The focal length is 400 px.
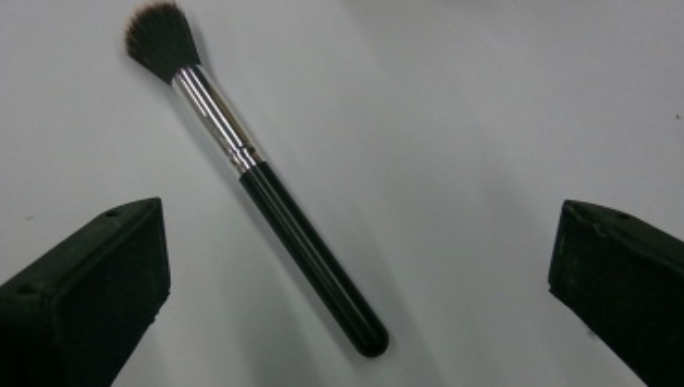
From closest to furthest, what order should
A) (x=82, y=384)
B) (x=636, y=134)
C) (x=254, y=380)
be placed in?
(x=82, y=384) → (x=254, y=380) → (x=636, y=134)

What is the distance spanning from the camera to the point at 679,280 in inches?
2.62

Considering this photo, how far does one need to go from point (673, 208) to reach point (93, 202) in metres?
0.23

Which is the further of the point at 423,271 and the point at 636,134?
the point at 636,134

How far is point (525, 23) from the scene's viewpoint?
0.19 metres

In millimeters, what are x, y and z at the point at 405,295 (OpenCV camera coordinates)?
(22, 36, 144)

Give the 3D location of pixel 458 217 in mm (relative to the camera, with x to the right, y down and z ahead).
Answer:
(44, 9, 156)

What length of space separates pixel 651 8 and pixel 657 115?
6.1 cm

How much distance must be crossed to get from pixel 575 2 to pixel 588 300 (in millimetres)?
171

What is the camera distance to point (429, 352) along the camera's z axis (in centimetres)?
13.9

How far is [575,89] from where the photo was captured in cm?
18.1

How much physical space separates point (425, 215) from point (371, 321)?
0.05 meters

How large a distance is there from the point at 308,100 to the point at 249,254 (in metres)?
0.07

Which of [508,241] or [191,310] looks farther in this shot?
[508,241]

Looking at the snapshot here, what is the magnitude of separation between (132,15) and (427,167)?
5.37 inches

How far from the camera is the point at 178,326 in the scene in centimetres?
12.9

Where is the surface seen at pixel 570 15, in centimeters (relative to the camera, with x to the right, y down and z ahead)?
(10.8, -8.5, 19.4)

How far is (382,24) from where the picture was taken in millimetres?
178

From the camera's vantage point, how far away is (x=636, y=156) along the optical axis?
0.574 ft

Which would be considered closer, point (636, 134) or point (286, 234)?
point (286, 234)

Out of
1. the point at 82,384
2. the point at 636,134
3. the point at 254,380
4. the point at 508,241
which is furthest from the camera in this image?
the point at 636,134

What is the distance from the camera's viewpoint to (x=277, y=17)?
17.2cm

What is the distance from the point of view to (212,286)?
135mm
